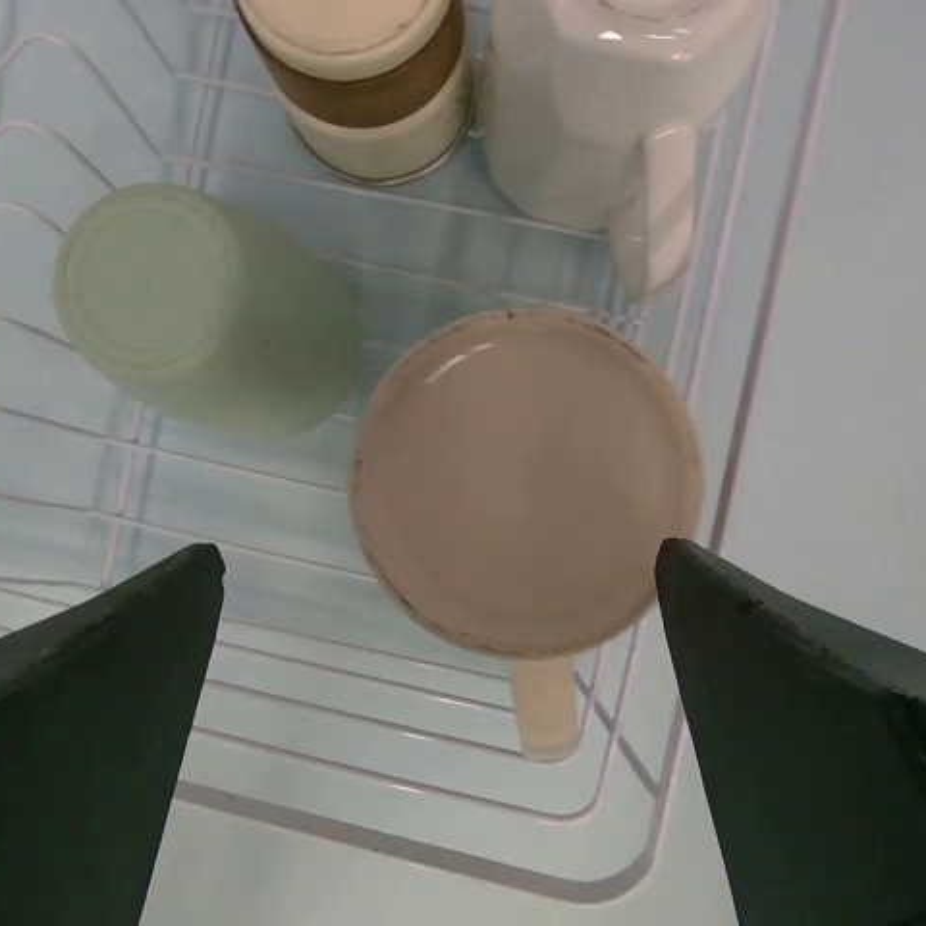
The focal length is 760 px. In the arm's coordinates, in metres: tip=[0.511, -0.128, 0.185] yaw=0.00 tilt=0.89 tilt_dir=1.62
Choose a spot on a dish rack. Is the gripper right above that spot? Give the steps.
Dish rack: at (0, 487)
Going straight down, the gripper lands at: (442, 552)
Gap right in the image ~ -0.209 m
Gap up in the image ~ 0.013 m
Image right, in the arm's axes = (cos(yaw), sin(yaw)) = (cos(0.00), sin(0.00)) = (1.000, 0.000)
Image up, in the arm's axes = (-sin(yaw), cos(yaw)) = (0.000, 1.000)
Move = gap right * image right + gap up * image up = -0.209 * (1.000, 0.000) + 0.013 * (0.000, 1.000) = (-0.209, 0.013) m
New position = tip + move = (0.511, -0.128) + (-0.209, 0.013) = (0.302, -0.115) m
Distance to move = sqrt((-0.209)**2 + 0.013**2) = 0.209 m
Lined up (within 0.02 m)? 0.209 >= 0.02, so no
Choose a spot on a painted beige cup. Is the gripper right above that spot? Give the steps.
Painted beige cup: at (527, 462)
Going straight down, the gripper lands at: (442, 552)
Gap right in the image ~ 0.019 m
Gap up in the image ~ 0.019 m
Image right, in the arm's axes = (cos(yaw), sin(yaw)) = (cos(0.00), sin(0.00)) = (1.000, 0.000)
Image up, in the arm's axes = (-sin(yaw), cos(yaw)) = (0.000, 1.000)
Move = gap right * image right + gap up * image up = 0.019 * (1.000, 0.000) + 0.019 * (0.000, 1.000) = (0.019, 0.019) m
New position = tip + move = (0.511, -0.128) + (0.019, 0.019) = (0.530, -0.109) m
Distance to move = sqrt(0.019**2 + 0.019**2) = 0.027 m
Lined up (within 0.02 m)? 0.027 >= 0.02, so no
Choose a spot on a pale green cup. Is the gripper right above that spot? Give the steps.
Pale green cup: at (193, 303)
Going straight down, the gripper lands at: (442, 552)
Gap right in the image ~ -0.066 m
Gap up in the image ~ 0.062 m
Image right, in the arm's axes = (cos(yaw), sin(yaw)) = (cos(0.00), sin(0.00)) = (1.000, 0.000)
Image up, in the arm's axes = (-sin(yaw), cos(yaw)) = (0.000, 1.000)
Move = gap right * image right + gap up * image up = -0.066 * (1.000, 0.000) + 0.062 * (0.000, 1.000) = (-0.066, 0.062) m
New position = tip + move = (0.511, -0.128) + (-0.066, 0.062) = (0.445, -0.066) m
Distance to move = sqrt((-0.066)**2 + 0.062**2) = 0.091 m
Lined up (within 0.02 m)? 0.091 >= 0.02, so no
